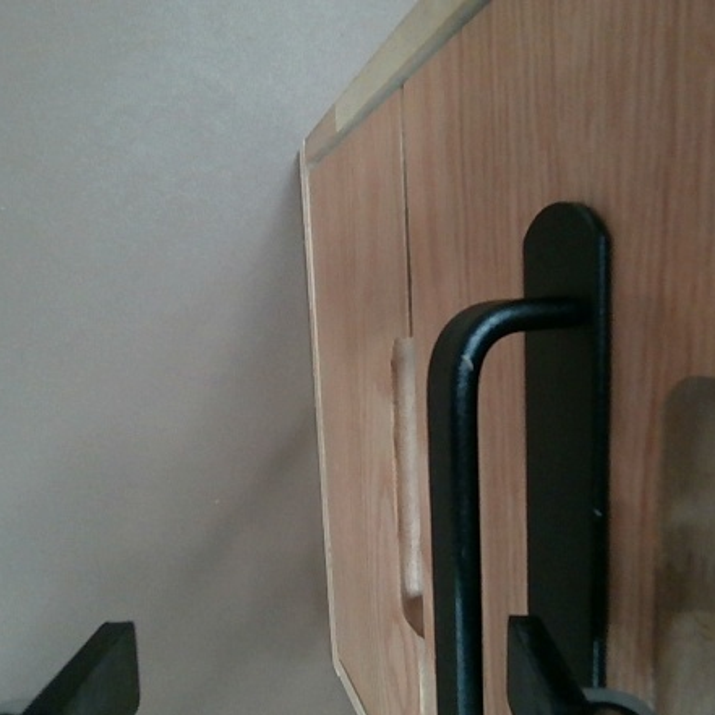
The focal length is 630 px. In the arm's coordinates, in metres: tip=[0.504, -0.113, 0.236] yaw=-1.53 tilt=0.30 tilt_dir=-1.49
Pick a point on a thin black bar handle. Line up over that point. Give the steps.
Thin black bar handle: at (454, 550)
Spot straight below the gripper: (232, 437)
Error right in the picture ≈ 0.022 m
Error up in the picture ≈ 0.024 m, after correcting for the viewing angle (in raw pixels, the point is below the landing spot)
Picture right, in the arm's axes = (cos(yaw), sin(yaw)) = (cos(-1.53), sin(-1.53)) = (0.041, -0.999)
Picture up, in the arm's axes = (-sin(yaw), cos(yaw)) = (0.999, 0.041)
Move = error right × picture right + error up × picture up = 0.022 × (0.041, -0.999) + 0.024 × (0.999, 0.041) = (0.025, -0.021) m
Target = tip + move = (0.504, -0.113) + (0.025, -0.021) = (0.529, -0.134) m
Length of the move = √(0.025² + (-0.021)²) = 0.033 m
Already lined up (within 0.02 m)? 0.033 ≥ 0.02, so no
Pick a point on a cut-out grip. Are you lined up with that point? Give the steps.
Cut-out grip: at (404, 487)
Spot straight below the gripper: (232, 437)
Error right in the picture ≈ 0.052 m
Error up in the picture ≈ 0.004 m
Picture right, in the arm's axes = (cos(yaw), sin(yaw)) = (cos(-1.53), sin(-1.53)) = (0.041, -0.999)
Picture up, in the arm's axes = (-sin(yaw), cos(yaw)) = (0.999, 0.041)
Move = error right × picture right + error up × picture up = 0.052 × (0.041, -0.999) + 0.004 × (0.999, 0.041) = (0.006, -0.052) m
Target = tip + move = (0.504, -0.113) + (0.006, -0.052) = (0.510, -0.165) m
Length of the move = √(0.006² + (-0.052)²) = 0.052 m
Lined up (within 0.02 m)? 0.052 ≥ 0.02, so no
